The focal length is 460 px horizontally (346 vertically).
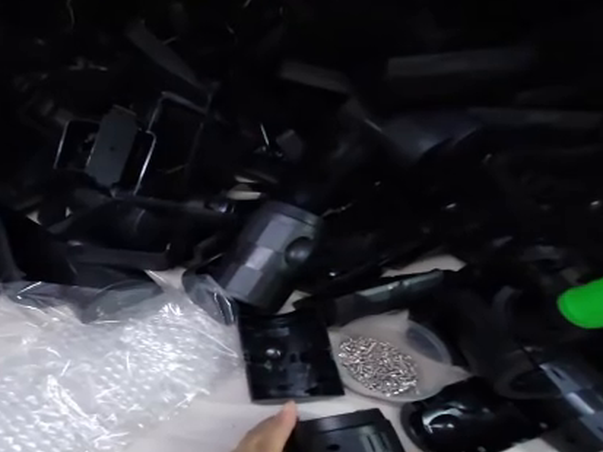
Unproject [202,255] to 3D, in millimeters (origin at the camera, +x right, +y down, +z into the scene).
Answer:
(-84, 30, 401)

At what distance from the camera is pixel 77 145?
41.9 cm

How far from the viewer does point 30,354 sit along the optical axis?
0.308 metres

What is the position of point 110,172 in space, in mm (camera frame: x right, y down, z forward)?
(-157, -61, 395)

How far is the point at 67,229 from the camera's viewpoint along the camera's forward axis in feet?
1.239

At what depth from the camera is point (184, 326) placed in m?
0.360

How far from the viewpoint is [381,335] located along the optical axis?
1.422 feet

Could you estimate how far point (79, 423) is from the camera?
0.910ft

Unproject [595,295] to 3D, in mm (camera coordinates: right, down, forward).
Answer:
(170, 58, 316)

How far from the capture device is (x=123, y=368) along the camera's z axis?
0.320 m

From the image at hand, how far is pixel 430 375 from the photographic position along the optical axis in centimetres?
41.1

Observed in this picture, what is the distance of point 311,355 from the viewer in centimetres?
37.7
